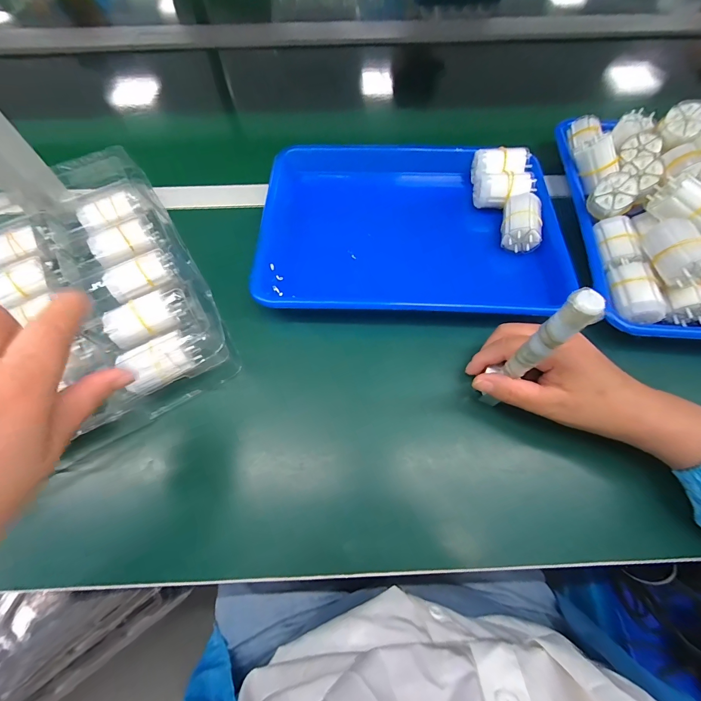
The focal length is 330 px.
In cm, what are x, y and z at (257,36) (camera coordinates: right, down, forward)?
(-32.3, -108.8, 115.6)

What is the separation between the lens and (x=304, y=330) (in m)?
0.49

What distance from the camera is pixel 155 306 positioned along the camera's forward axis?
1.041 feet

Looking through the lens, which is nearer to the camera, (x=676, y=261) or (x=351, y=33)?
(x=676, y=261)

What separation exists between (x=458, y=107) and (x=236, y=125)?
0.91m

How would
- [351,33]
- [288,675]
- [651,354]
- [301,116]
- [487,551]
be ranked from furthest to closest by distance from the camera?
[301,116]
[351,33]
[487,551]
[651,354]
[288,675]

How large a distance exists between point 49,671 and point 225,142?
5.267 ft

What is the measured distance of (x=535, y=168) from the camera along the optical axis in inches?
15.84

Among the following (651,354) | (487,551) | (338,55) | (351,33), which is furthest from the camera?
(338,55)

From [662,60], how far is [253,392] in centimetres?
255.9

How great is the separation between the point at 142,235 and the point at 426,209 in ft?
1.11

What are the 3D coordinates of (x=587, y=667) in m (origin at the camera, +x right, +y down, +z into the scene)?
(0.134, 0.180, 0.187)

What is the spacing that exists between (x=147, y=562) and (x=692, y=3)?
109.27 inches

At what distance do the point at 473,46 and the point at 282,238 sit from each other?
1.38 metres

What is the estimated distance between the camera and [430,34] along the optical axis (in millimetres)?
1057

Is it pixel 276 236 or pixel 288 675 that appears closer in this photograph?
pixel 288 675

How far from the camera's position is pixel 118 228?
0.35 meters

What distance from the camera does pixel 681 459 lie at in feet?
0.81

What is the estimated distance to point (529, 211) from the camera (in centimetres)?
35.9

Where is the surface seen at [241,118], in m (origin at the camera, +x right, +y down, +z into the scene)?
(-0.426, -0.903, 1.294)

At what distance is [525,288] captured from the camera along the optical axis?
0.37 m

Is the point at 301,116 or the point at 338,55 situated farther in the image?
the point at 301,116

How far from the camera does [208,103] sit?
126.7 cm
